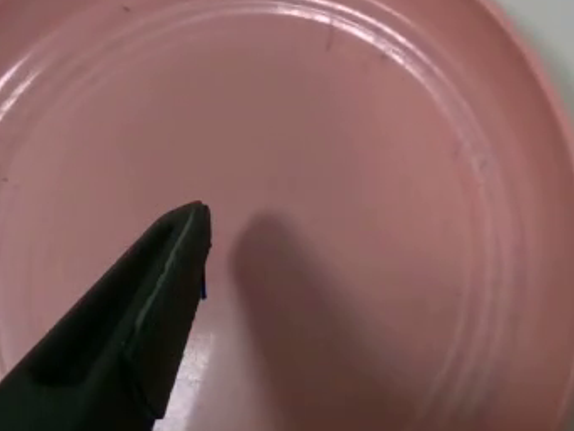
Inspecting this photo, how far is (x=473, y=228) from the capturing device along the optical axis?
0.429ft

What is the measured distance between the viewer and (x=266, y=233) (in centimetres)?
15.6

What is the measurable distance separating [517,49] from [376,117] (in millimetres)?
40

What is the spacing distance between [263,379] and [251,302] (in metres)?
0.021

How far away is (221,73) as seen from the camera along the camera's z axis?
16.3 centimetres

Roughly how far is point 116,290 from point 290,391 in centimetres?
6.5

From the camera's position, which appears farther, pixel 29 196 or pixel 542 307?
pixel 29 196

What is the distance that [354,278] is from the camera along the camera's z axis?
0.145 metres

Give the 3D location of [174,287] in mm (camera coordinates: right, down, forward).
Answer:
(-20, 13, 102)

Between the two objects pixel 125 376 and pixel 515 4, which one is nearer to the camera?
pixel 125 376

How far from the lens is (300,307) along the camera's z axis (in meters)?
0.148

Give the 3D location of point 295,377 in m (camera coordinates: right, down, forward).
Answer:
(0.002, 0.042, 0.143)

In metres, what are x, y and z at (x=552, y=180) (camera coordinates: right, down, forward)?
(0.063, -0.008, 0.122)

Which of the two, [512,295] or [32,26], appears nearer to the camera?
[512,295]

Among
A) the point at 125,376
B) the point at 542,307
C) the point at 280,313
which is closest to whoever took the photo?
the point at 125,376

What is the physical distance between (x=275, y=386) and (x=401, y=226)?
2.10 inches

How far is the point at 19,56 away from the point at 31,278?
6.4 centimetres

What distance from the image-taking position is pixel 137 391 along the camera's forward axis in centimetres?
8.6

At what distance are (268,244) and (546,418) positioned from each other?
0.083 m

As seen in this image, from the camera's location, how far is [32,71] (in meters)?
0.175

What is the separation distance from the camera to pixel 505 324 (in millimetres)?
121

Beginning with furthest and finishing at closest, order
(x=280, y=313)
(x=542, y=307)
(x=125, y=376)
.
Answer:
(x=280, y=313) → (x=542, y=307) → (x=125, y=376)

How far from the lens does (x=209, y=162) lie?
163 mm
